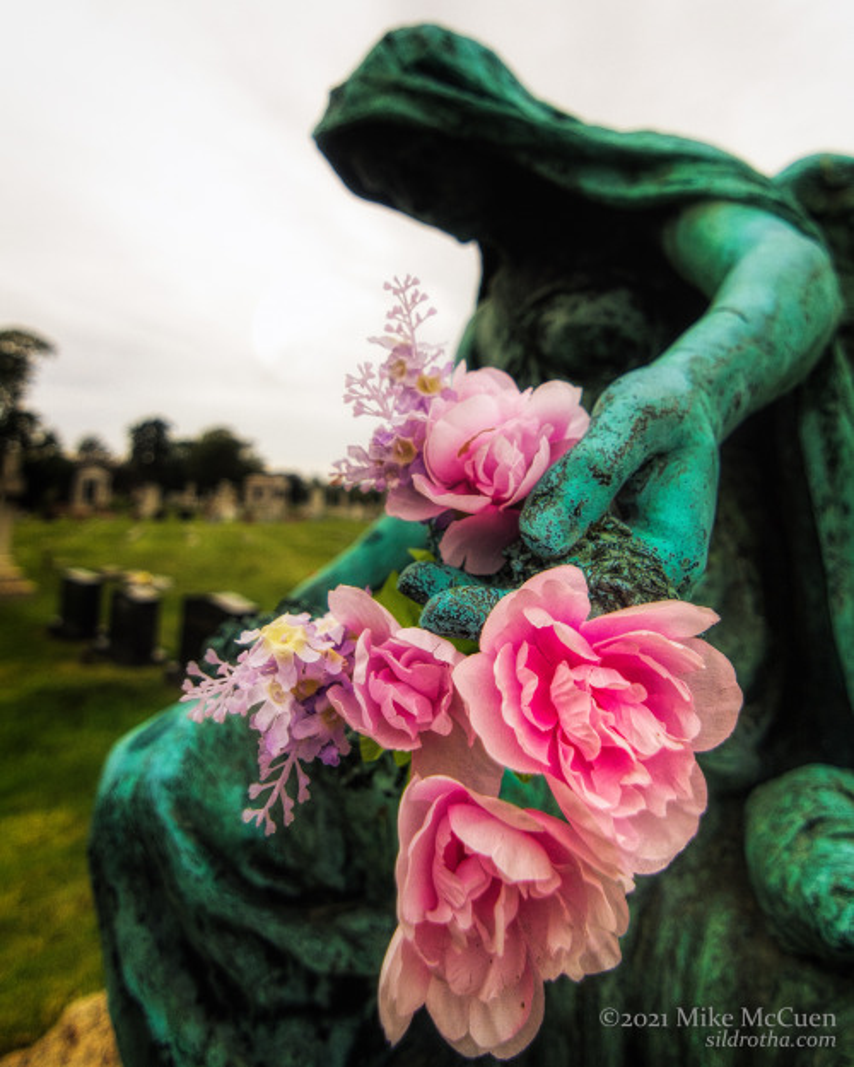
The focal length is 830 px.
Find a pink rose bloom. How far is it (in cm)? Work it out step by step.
Location: (605, 707)
Opposite edges: (499, 601), (701, 813)
Span in pixels = √((701 - 499)² + (813 - 601)²) = 293 px
Real span ≈ 12.0 cm
Depth = focal length × real span / span in pixels = 830 × 12.0 / 293 = 34.0 cm
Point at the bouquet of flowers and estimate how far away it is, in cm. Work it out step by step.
Location: (485, 709)
Opposite edges: (410, 279), (533, 1037)
Span in pixels = √((533 - 410)² + (1037 - 279)²) = 768 px
Real span ≈ 32.2 cm
Depth = focal length × real span / span in pixels = 830 × 32.2 / 768 = 34.8 cm
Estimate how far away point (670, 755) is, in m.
0.346
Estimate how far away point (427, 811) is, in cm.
34.8
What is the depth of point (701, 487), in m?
0.453
